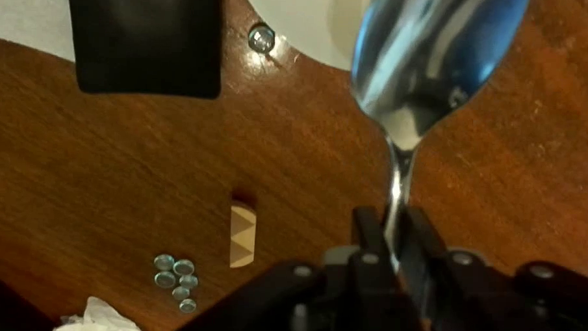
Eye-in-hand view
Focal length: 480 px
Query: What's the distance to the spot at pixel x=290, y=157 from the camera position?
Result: Roughly 16.9 inches.
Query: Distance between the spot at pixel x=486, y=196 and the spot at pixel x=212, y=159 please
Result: I get 10.4 inches.
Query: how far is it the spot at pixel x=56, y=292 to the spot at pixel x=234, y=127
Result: approx 11.0 inches
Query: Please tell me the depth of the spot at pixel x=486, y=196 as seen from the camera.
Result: Roughly 18.2 inches from the viewpoint.
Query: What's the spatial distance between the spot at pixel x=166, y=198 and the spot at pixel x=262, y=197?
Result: It comes to 3.5 inches.
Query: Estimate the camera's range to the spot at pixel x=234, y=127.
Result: Approximately 16.1 inches.
